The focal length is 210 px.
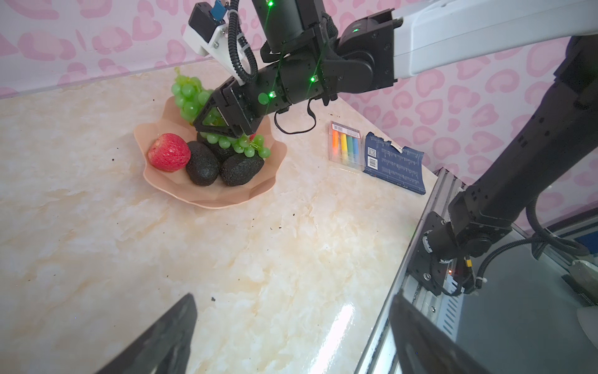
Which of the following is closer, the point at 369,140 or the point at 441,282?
the point at 441,282

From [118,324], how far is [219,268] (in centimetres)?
12.6

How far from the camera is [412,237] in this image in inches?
18.81

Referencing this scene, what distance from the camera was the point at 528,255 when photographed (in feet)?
1.820

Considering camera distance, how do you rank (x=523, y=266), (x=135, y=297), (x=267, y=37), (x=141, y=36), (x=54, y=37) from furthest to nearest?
(x=523, y=266)
(x=141, y=36)
(x=54, y=37)
(x=135, y=297)
(x=267, y=37)

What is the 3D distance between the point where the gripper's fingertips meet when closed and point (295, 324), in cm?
26.2

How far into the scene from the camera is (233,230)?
1.188 feet

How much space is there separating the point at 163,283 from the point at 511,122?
32.62 inches

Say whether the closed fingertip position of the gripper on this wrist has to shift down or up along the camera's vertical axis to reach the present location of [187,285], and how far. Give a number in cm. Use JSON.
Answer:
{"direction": "down", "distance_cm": 8.2}

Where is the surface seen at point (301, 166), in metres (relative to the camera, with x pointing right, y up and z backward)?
(0.022, 0.042, -0.491)

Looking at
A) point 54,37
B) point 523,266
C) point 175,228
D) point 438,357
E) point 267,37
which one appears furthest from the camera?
point 523,266

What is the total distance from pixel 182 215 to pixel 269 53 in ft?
0.880

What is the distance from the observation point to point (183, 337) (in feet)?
0.272

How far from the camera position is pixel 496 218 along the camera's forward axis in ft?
1.054

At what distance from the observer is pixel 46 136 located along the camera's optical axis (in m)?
0.352

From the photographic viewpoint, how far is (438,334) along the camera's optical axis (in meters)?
0.068

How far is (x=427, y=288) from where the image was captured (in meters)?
0.409

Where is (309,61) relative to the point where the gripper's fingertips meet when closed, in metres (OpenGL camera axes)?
(0.022, 0.191, -0.157)

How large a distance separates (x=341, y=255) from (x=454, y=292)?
0.245 m

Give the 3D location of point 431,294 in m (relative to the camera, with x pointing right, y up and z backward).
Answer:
(0.272, -0.197, -0.406)

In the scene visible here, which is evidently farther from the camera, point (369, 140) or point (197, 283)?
point (369, 140)

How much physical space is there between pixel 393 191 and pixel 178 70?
618 millimetres

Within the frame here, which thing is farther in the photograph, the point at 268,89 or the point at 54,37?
the point at 54,37

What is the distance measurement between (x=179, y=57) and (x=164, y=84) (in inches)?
5.34

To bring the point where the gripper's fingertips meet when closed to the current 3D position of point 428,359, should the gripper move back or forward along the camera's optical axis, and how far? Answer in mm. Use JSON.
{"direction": "back", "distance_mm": 25}

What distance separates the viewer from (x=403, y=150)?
0.610 metres

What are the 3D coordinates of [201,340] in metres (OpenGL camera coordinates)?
(-0.116, -0.187, -0.272)
